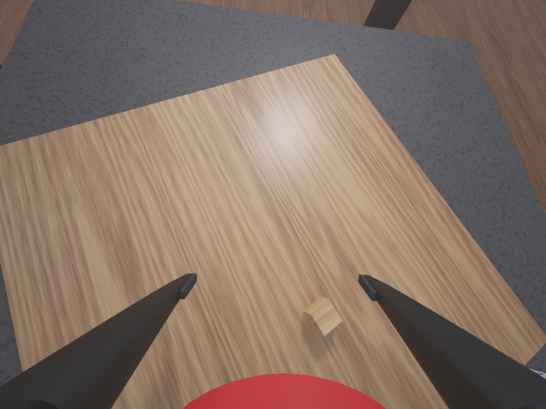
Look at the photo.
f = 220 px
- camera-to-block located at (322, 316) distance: 18.6 centimeters
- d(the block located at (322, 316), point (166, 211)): 17.0 centimeters
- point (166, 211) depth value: 21.7 centimeters
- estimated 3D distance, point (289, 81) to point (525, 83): 198.1 centimeters
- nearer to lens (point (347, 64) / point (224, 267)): point (224, 267)
